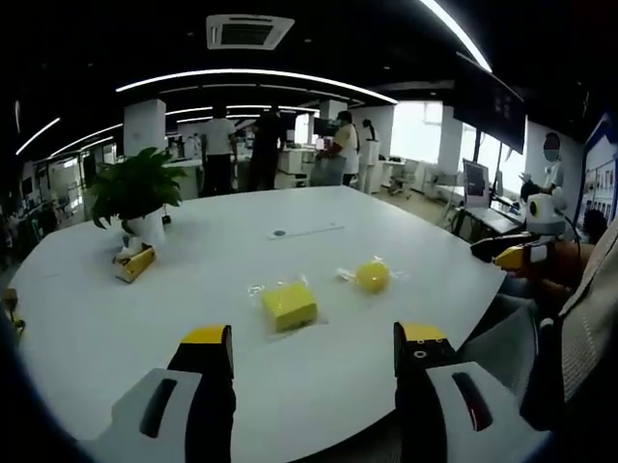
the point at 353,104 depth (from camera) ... 611 cm.
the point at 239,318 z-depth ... 35 cm.
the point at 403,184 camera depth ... 448 cm.
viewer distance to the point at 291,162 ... 584 cm.
